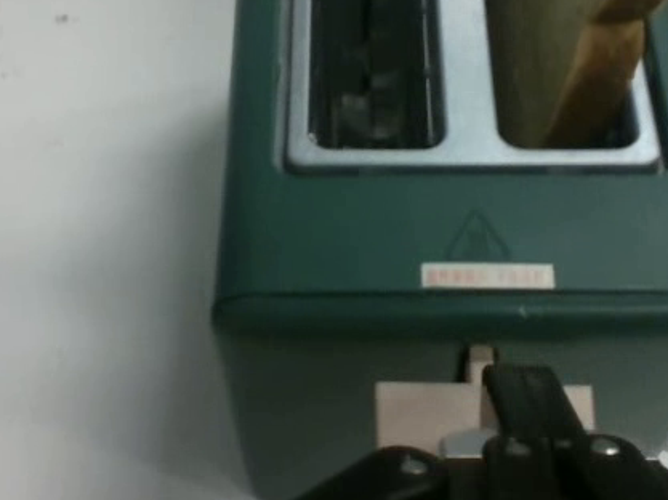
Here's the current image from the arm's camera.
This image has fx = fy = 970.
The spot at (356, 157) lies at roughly 23.8 centimeters from the camera.
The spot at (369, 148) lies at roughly 35.6 centimeters from the camera.
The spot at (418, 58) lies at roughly 30.4 centimeters from the camera.
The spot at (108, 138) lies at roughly 44.5 centimeters from the camera.
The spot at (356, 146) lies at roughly 35.9 centimeters from the camera.
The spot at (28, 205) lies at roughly 42.6 centimeters from the camera.
